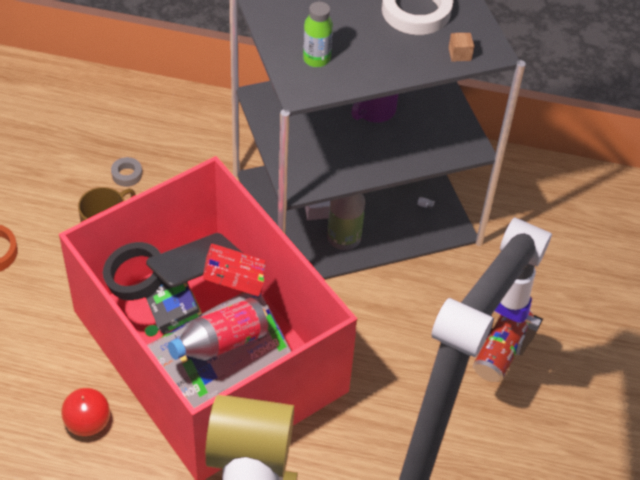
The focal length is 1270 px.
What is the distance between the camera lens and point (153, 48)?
250.3cm

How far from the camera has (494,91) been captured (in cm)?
238.9

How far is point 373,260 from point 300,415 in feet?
1.154

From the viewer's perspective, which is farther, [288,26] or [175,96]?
[175,96]

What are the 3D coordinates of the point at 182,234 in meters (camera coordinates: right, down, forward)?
(-0.242, -0.010, 2.232)

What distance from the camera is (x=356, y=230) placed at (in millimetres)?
2262

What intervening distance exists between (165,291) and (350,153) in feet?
1.272

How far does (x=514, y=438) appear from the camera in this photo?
2088 millimetres

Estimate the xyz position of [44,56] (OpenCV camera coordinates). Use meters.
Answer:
(-0.561, -0.373, 2.578)

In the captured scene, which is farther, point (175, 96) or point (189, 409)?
point (175, 96)

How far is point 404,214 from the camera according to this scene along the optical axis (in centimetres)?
235.4

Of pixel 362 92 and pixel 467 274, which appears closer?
pixel 362 92

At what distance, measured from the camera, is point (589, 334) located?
7.283 ft

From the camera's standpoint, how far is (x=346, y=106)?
220.6 centimetres

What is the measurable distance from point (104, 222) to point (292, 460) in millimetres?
493

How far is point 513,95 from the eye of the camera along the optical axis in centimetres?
201.5

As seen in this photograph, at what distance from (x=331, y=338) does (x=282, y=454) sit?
0.500 metres

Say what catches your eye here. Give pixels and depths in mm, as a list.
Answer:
- can [499, 349]: 2031 mm
- box [234, 270]: 2019 mm
